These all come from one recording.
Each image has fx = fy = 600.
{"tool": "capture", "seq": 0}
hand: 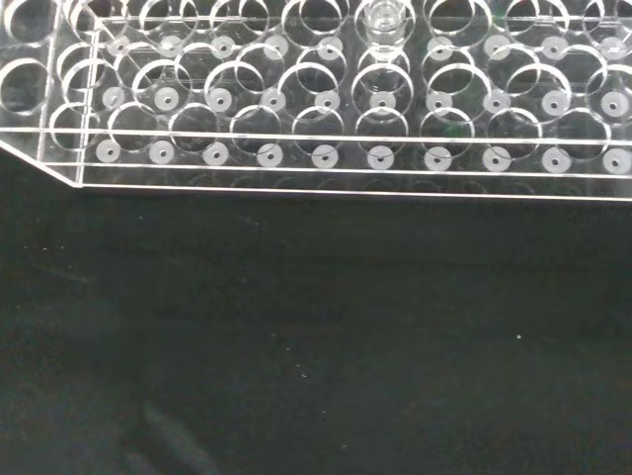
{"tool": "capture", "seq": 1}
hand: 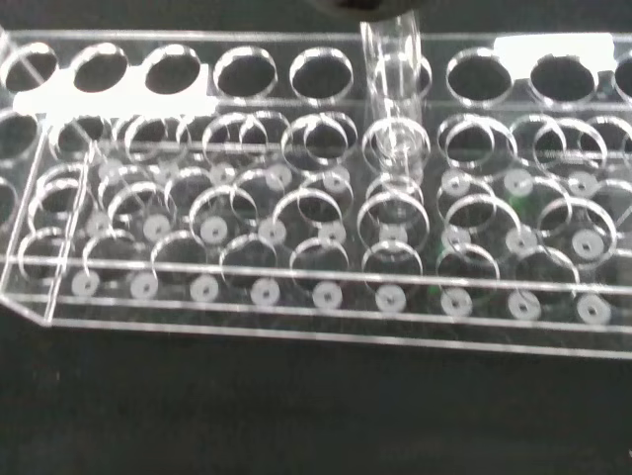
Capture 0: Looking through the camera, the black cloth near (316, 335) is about 25.0 cm away.
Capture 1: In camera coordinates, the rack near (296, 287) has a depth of 23.7 cm.
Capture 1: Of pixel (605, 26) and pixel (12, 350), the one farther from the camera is pixel (605, 26).
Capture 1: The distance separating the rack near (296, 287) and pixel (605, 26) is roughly 18.3 cm.
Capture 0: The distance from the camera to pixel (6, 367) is 25.9 cm.
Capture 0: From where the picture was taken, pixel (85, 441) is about 25.0 cm away.
